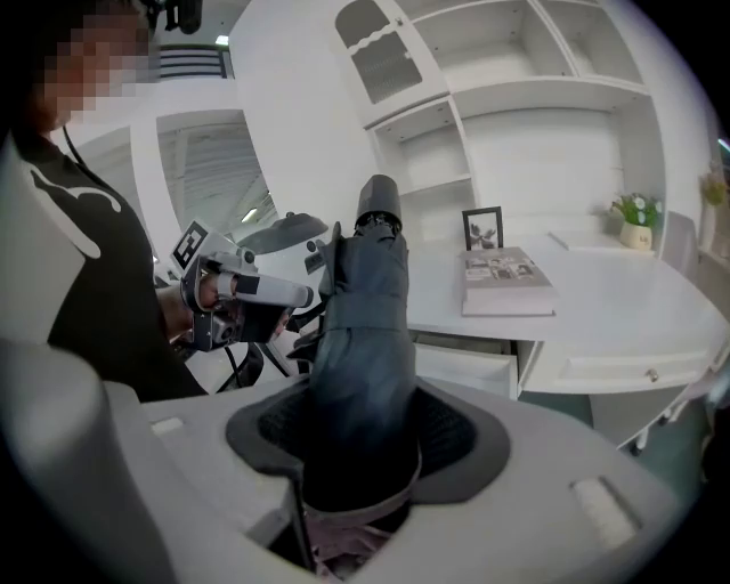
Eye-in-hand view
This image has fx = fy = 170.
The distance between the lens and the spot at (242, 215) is 4200 millimetres.
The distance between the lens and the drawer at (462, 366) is 378 millimetres.
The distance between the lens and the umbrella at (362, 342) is 87 millimetres.
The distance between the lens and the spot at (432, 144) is 579 millimetres.
